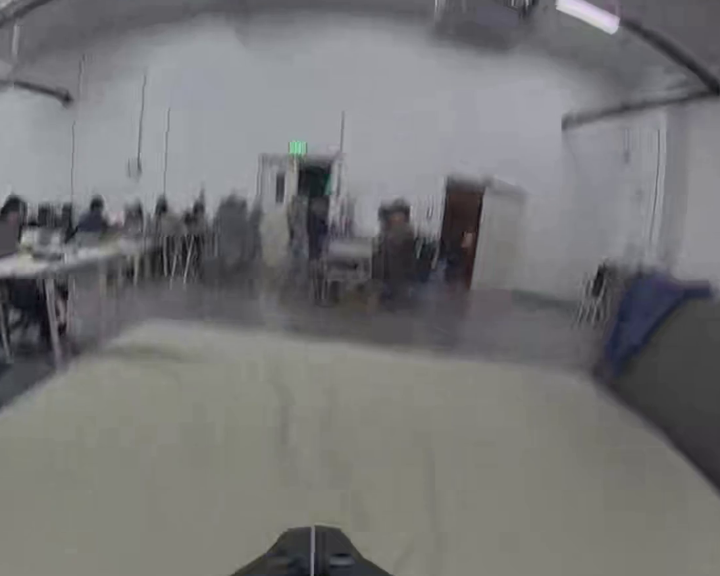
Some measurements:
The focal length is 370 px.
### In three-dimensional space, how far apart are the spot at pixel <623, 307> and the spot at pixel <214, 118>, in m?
7.52 m

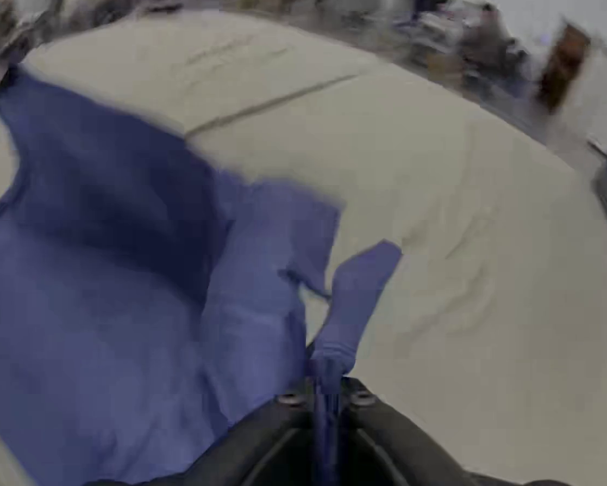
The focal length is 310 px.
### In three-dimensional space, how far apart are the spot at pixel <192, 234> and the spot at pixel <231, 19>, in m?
1.25 m

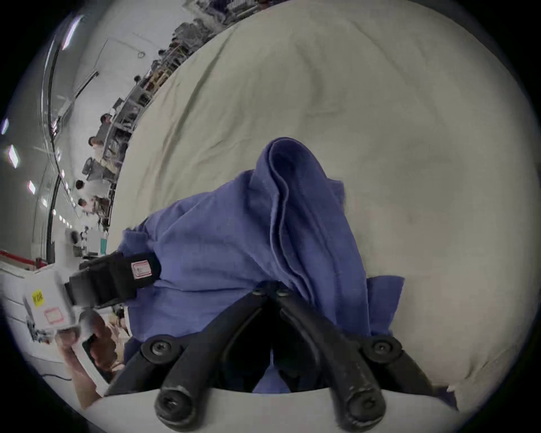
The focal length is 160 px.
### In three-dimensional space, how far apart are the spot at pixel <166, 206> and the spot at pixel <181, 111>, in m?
0.24 m

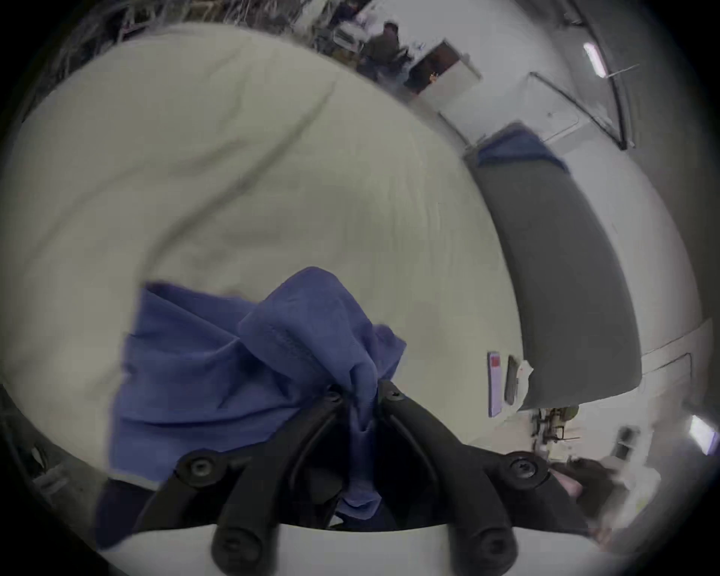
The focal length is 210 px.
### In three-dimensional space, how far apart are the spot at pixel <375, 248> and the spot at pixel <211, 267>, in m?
0.22 m

